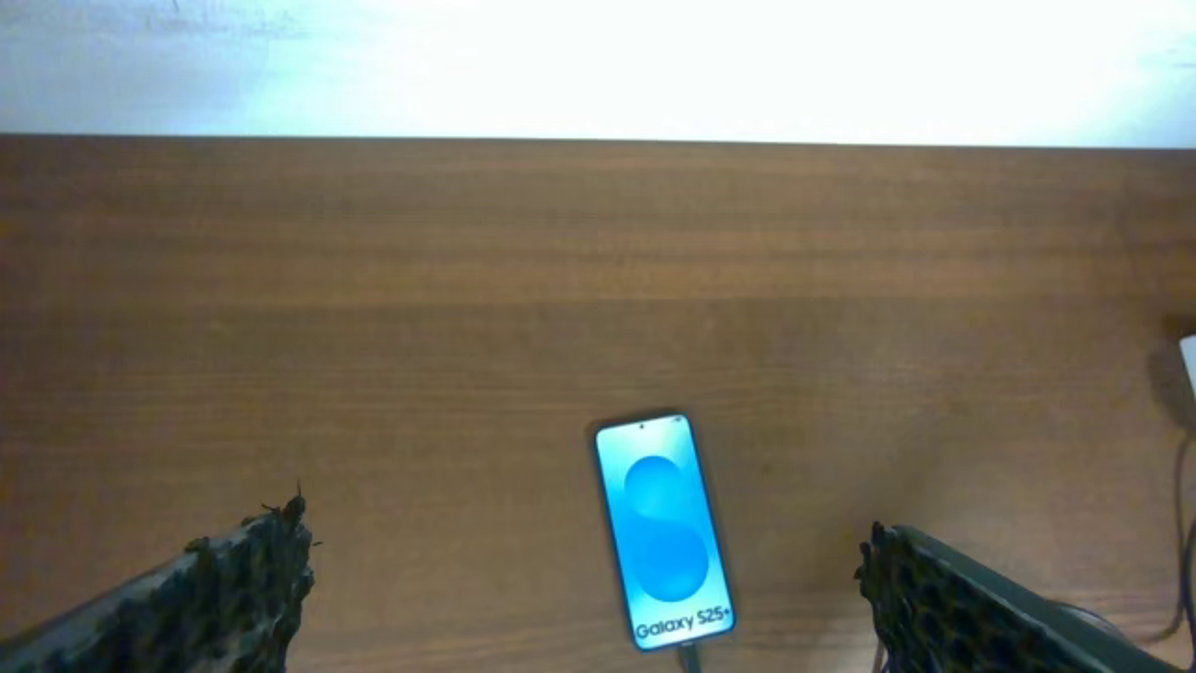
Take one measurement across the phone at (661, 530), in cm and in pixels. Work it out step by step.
True size: about 7.5 cm
Edges: (614, 540), (713, 520)
Size in the image = sqrt((713 - 614)^2 + (540 - 520)^2) = 101 px
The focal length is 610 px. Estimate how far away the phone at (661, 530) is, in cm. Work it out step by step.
Distance = focal length * true size / size in the image = 610 * 7.5 / 101 = 45.3 cm
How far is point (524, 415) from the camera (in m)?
0.47
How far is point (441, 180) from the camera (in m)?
0.51
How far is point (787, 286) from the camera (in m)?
0.52
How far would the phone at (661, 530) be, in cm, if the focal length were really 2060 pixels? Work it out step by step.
Distance = focal length * true size / size in the image = 2060 * 7.5 / 101 = 153.0 cm
